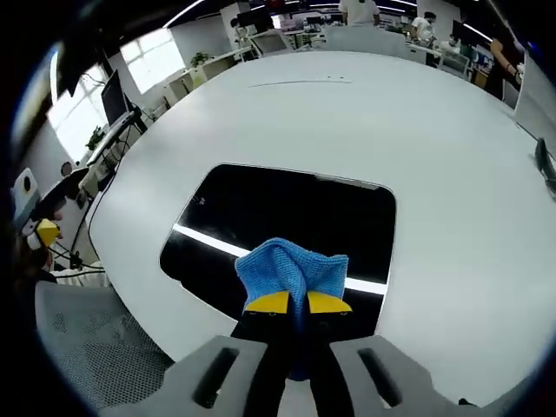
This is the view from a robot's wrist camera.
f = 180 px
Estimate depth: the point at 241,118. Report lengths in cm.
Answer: 31.2 centimetres, roughly.
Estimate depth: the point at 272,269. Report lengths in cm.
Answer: 10.9 centimetres, roughly.
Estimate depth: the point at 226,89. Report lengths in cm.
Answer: 48.5 centimetres, roughly.
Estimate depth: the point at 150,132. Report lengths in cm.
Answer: 48.4 centimetres, roughly.
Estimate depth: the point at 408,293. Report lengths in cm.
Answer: 11.1 centimetres, roughly.
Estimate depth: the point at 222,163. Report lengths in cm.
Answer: 23.6 centimetres, roughly.
